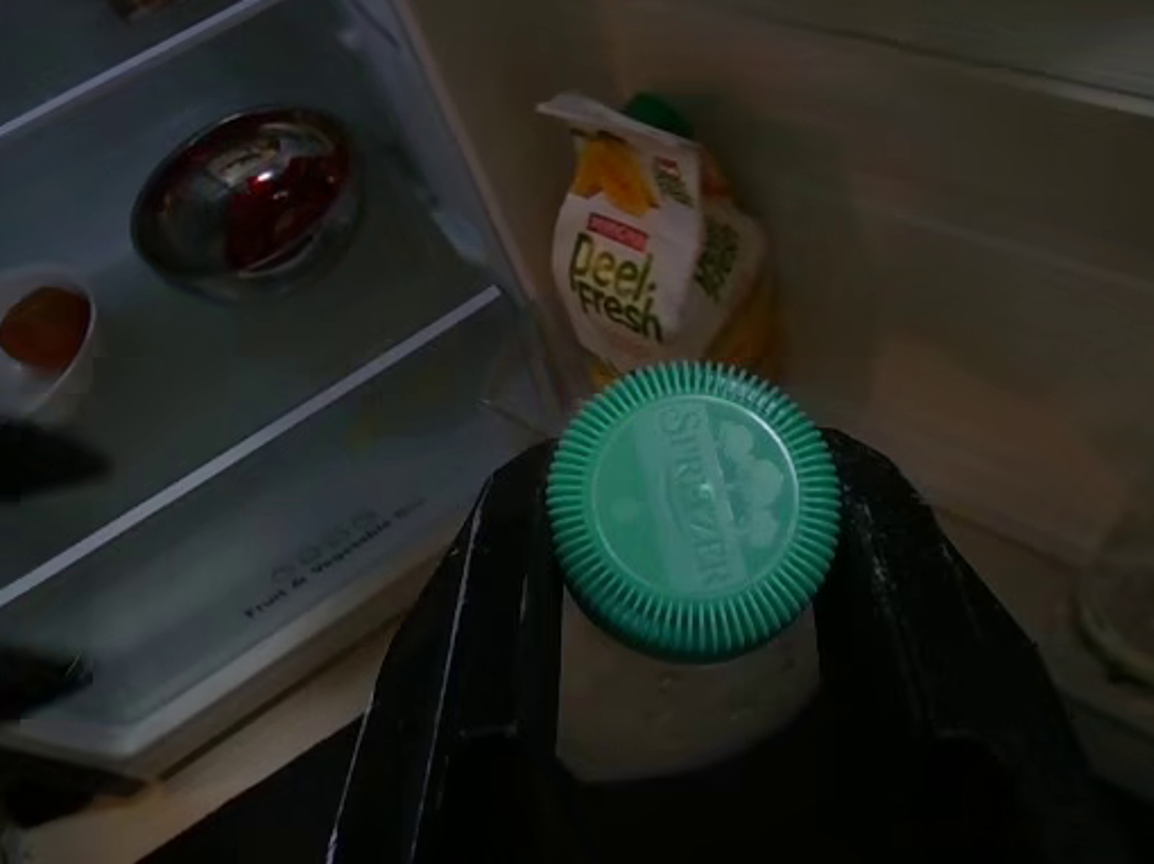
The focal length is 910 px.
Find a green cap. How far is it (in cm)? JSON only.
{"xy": [693, 478], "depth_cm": 8.9}
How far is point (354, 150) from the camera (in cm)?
61.8
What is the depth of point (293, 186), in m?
0.62
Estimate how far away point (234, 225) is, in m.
0.62
